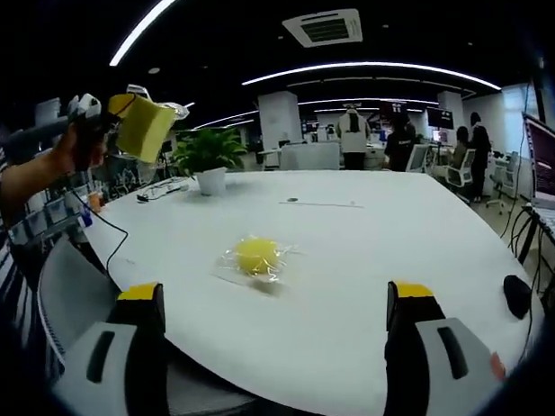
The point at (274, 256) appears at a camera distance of 33.9 centimeters.
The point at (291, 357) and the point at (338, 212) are 44.1 centimeters apart.
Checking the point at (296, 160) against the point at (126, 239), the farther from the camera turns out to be the point at (296, 160).
